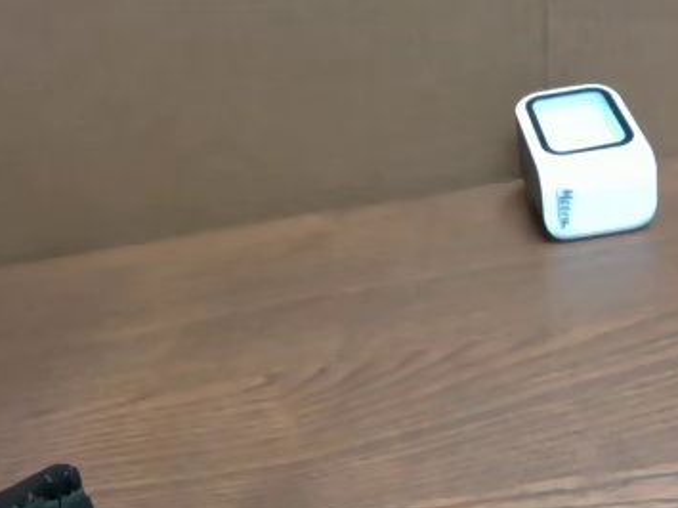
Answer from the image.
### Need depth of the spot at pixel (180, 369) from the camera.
It's roughly 43.7 centimetres from the lens.

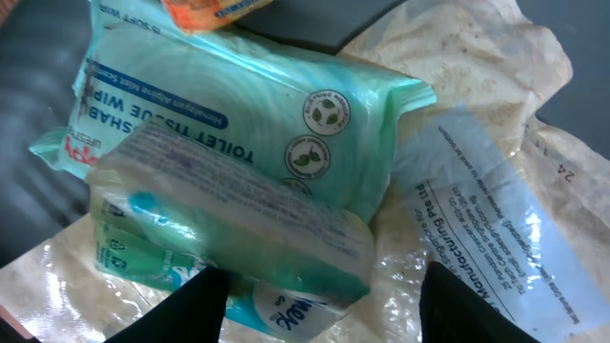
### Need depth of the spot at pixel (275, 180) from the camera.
It's roughly 9.7 centimetres from the lens.

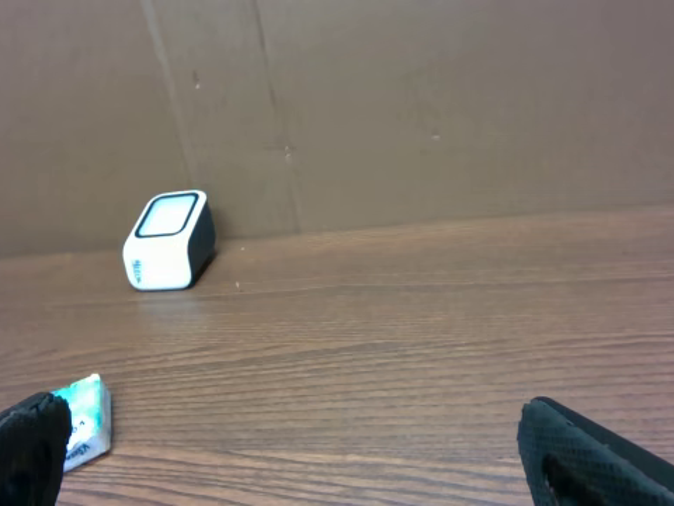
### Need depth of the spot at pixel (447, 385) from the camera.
It's roughly 35.2 centimetres from the lens.

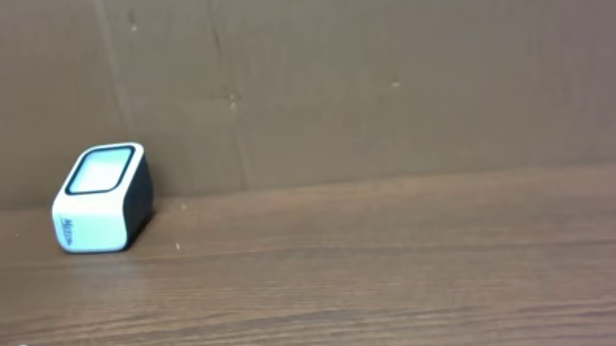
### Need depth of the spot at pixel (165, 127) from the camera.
It's roughly 63.5 centimetres from the lens.

